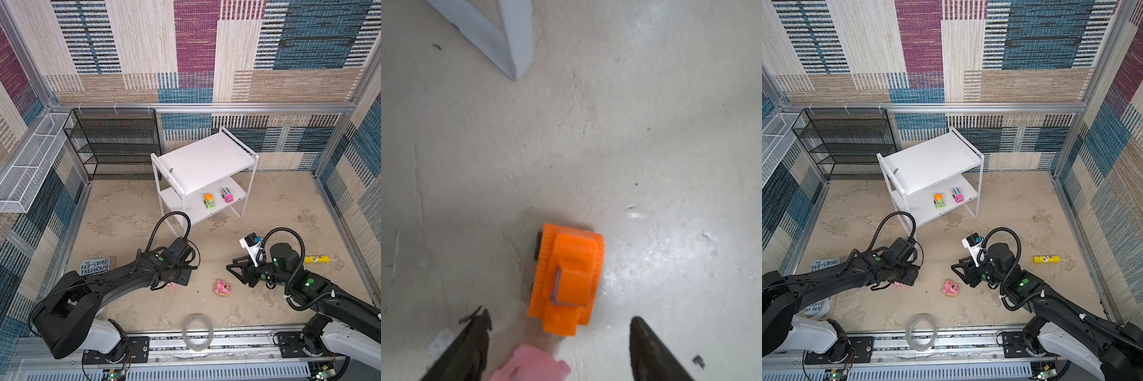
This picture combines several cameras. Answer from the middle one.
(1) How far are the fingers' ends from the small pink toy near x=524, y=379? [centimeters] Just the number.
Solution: 2.6
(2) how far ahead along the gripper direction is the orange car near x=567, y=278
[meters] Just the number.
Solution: 0.006
